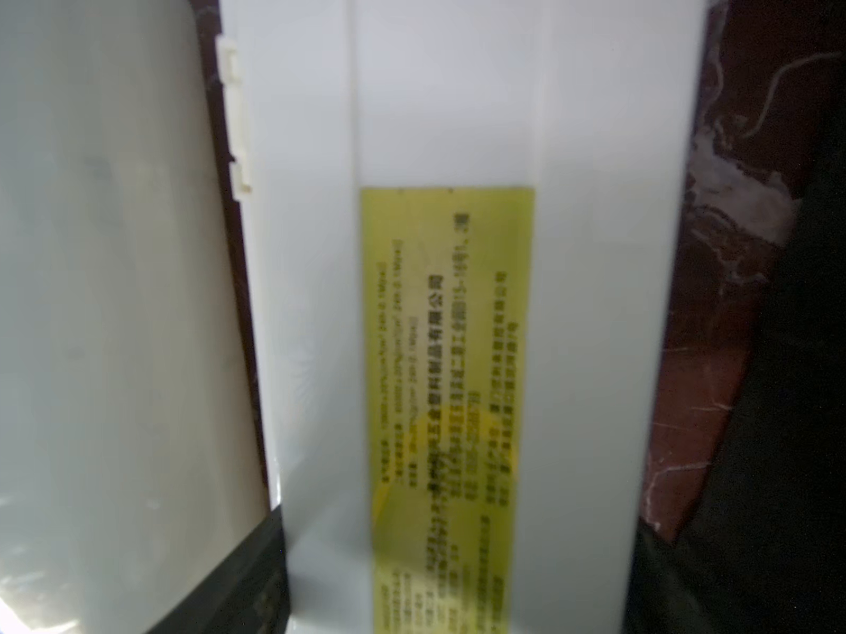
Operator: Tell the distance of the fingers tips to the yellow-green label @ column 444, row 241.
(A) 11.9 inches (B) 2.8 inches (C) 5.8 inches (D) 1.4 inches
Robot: B
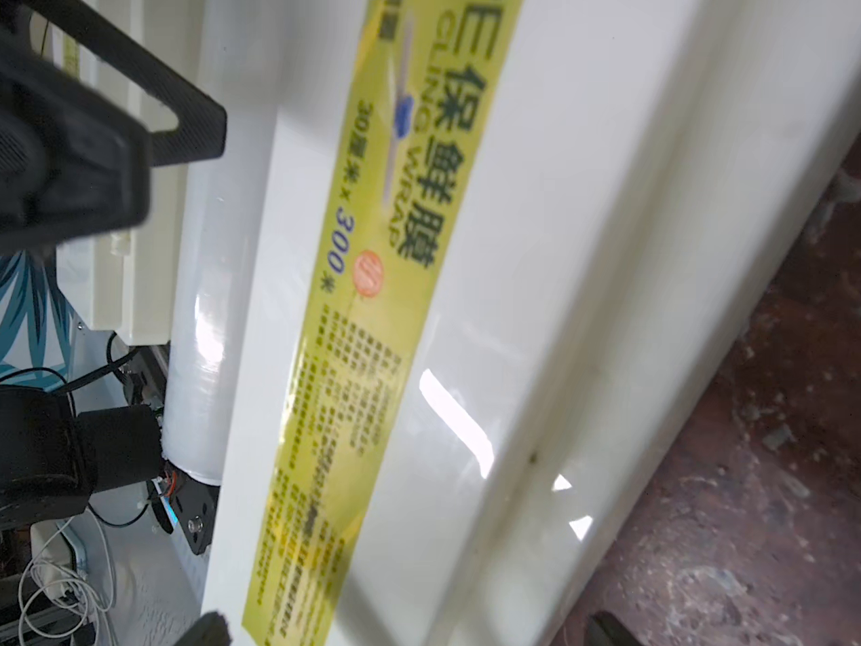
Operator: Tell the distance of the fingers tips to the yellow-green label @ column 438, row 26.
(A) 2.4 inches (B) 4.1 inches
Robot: B
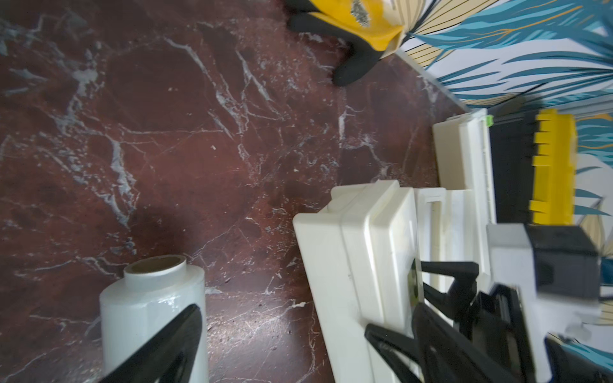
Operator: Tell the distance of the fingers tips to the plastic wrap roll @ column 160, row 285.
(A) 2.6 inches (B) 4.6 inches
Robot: B
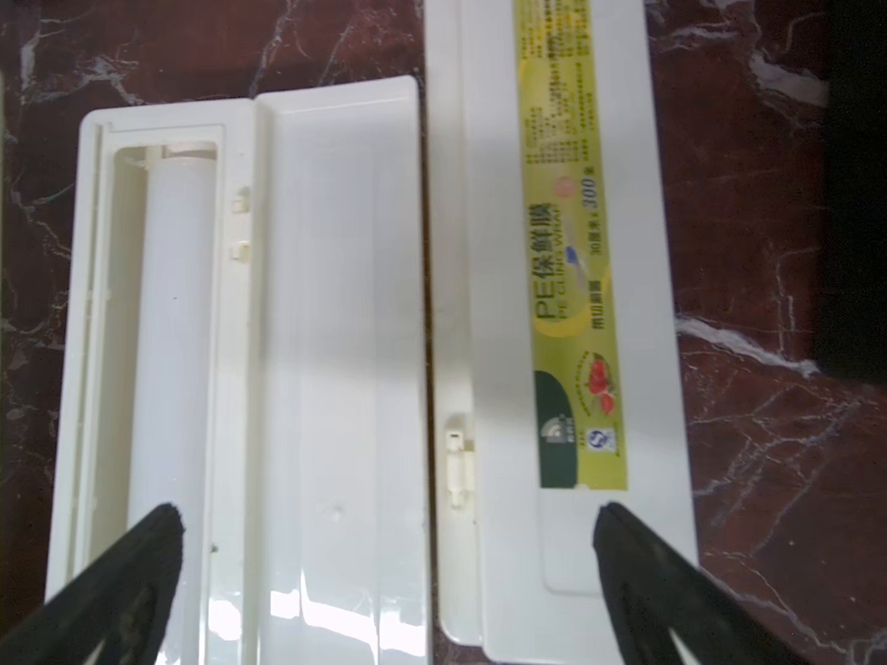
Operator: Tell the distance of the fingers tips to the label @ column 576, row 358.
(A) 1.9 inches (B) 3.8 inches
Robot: B
